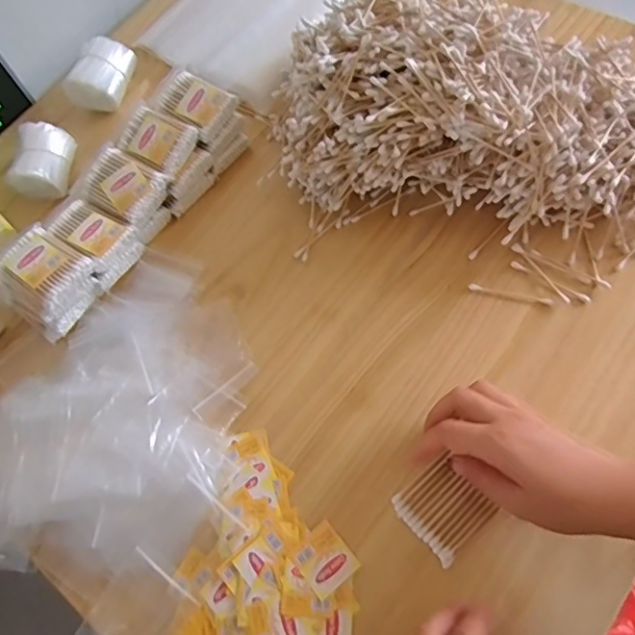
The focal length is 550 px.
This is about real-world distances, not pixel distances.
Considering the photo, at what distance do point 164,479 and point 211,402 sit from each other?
7.4cm

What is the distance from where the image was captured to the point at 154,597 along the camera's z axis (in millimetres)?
425

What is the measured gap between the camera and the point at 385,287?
50.0 centimetres

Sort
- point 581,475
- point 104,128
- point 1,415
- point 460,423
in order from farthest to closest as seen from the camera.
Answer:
point 104,128
point 1,415
point 460,423
point 581,475

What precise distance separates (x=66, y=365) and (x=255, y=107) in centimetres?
33.0

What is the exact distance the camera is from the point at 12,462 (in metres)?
0.457

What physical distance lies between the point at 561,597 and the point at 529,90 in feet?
1.290

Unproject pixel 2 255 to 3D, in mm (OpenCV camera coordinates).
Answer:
(-284, -56, 492)

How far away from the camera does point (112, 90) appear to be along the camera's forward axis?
611 mm

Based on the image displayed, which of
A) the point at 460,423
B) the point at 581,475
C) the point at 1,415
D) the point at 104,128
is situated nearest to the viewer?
the point at 581,475

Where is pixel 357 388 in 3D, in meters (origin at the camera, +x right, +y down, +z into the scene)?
(0.034, 0.061, 0.470)

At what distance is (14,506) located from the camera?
0.432 metres

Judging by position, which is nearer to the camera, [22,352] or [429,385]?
[429,385]

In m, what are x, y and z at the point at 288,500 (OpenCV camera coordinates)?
(-0.024, 0.148, 0.442)

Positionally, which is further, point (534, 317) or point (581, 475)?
point (534, 317)

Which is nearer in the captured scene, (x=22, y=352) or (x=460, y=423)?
(x=460, y=423)

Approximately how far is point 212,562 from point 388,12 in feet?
1.639

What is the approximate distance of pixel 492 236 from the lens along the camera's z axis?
49.8cm

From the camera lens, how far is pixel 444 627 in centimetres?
35.5

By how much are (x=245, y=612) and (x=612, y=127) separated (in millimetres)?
484

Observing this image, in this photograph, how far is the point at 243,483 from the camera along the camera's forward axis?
0.454 m

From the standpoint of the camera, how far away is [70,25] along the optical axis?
2.200ft

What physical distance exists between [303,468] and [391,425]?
80mm
